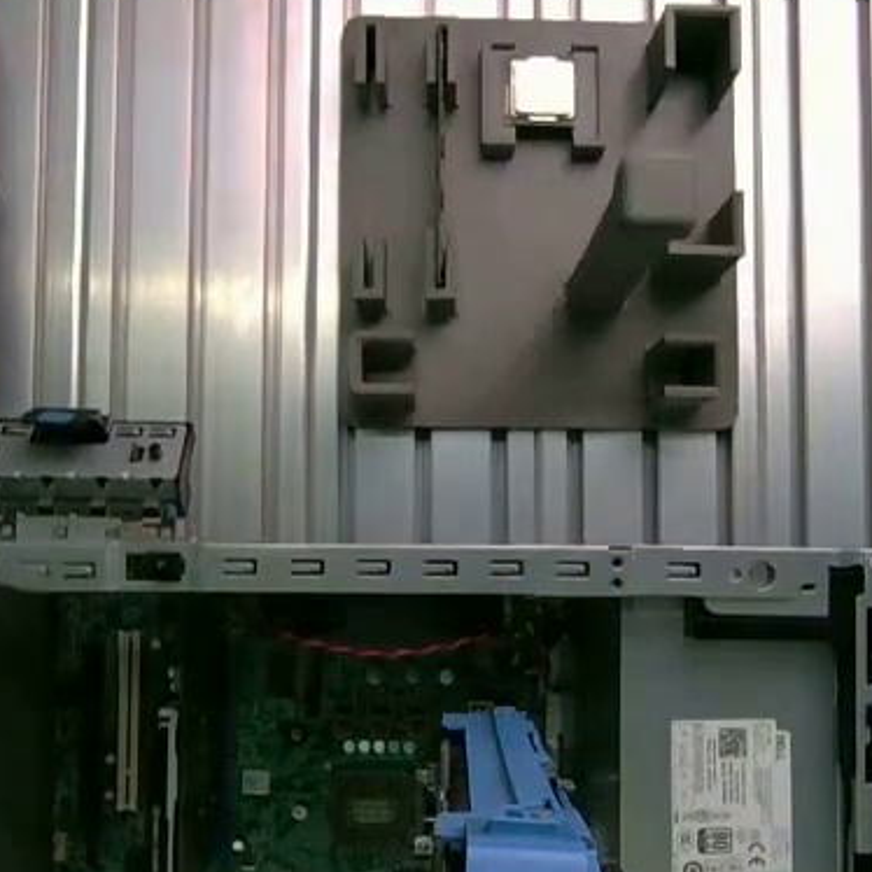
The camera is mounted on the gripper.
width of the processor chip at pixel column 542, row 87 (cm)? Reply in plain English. Edge to edge, the processor chip at pixel column 542, row 87 spans 3.2 centimetres.
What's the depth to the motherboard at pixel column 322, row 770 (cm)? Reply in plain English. The motherboard at pixel column 322, row 770 appears at a camera distance of 45.8 centimetres.
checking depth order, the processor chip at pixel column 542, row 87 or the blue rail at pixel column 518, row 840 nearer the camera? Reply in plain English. Looking at the processor chip at pixel column 542, row 87 and the blue rail at pixel column 518, row 840, the camera sits closer to the blue rail.
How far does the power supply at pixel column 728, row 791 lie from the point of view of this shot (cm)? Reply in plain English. The range from the camera to the power supply at pixel column 728, row 791 is 32.2 centimetres.
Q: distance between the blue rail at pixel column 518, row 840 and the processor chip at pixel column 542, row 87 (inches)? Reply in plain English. The real-world distance between the blue rail at pixel column 518, row 840 and the processor chip at pixel column 542, row 87 is approximately 17.1 inches.
